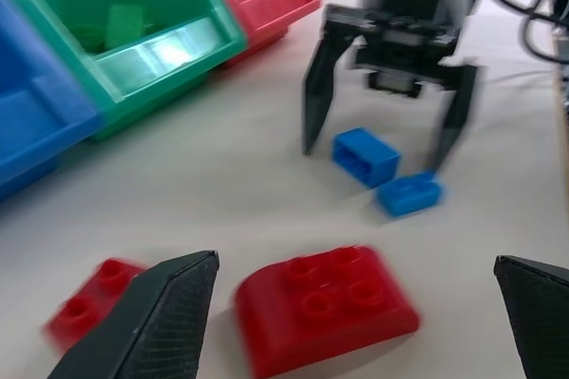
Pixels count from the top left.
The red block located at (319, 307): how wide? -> 3.4 cm
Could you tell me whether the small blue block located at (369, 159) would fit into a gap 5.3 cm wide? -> yep
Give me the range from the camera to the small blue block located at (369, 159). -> 20.5 cm
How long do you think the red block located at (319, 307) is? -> 5.4 cm
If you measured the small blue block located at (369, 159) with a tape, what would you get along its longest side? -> 3.6 cm
